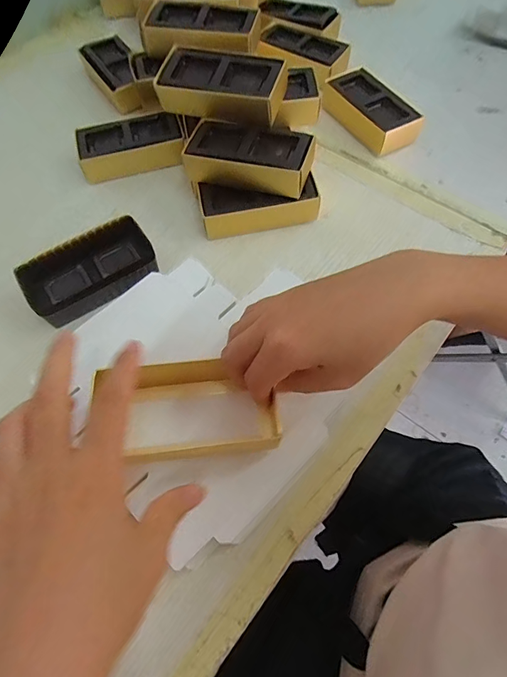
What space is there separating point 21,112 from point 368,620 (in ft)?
2.214

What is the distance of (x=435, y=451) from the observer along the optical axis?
0.517 m

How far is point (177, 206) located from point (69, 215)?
11.6 centimetres

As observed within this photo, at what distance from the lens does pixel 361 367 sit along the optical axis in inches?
8.72

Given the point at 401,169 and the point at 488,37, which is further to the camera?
the point at 488,37

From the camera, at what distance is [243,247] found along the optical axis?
1.310ft

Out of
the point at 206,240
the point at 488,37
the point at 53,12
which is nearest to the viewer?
the point at 206,240

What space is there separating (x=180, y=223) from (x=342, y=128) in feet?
0.741

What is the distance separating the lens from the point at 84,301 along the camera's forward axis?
36.3cm

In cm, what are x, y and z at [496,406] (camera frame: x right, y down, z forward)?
(65.0, 18.2, 107.4)

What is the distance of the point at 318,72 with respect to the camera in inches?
19.22

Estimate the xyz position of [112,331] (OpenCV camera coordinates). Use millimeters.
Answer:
(-110, -5, 312)

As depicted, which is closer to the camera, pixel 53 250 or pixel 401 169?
pixel 53 250

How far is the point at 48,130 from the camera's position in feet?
1.598

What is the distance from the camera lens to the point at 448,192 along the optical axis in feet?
1.407

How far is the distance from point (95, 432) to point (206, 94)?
0.330 m

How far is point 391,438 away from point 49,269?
46.1 cm

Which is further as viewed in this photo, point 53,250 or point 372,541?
point 372,541

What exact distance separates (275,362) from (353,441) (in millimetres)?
128

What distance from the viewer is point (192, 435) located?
0.275 metres

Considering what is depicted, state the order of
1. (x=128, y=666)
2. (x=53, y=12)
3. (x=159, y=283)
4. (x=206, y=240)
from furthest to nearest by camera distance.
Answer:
(x=53, y=12) → (x=206, y=240) → (x=159, y=283) → (x=128, y=666)

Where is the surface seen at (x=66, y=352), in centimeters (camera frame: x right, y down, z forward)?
(-9.5, 0.7, 20.5)

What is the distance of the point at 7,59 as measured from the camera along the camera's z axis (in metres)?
0.563
